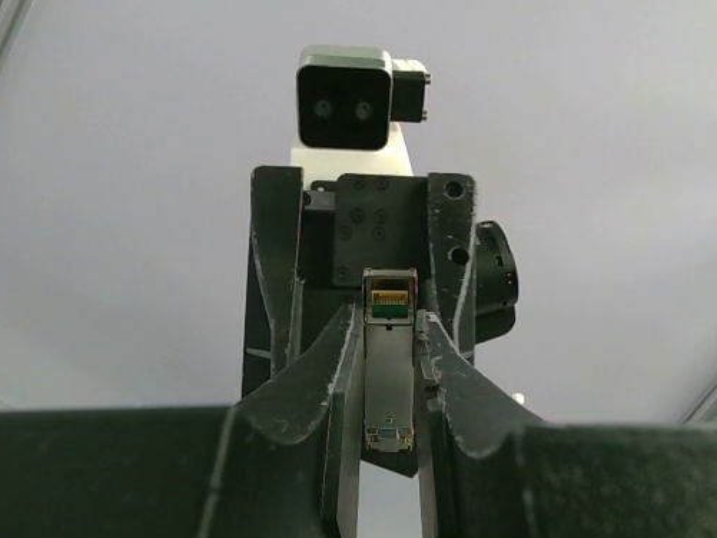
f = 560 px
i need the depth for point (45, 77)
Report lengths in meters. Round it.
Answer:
About 0.71 meters.
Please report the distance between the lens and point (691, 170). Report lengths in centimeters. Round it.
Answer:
67 centimeters from the camera.
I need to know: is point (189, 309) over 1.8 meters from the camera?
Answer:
no
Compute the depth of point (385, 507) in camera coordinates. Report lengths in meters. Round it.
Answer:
0.83 meters, roughly.
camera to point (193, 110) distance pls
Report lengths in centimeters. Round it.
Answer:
I'd estimate 70 centimeters.
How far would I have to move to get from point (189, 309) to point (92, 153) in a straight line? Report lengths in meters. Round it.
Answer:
That's roughly 0.23 meters.
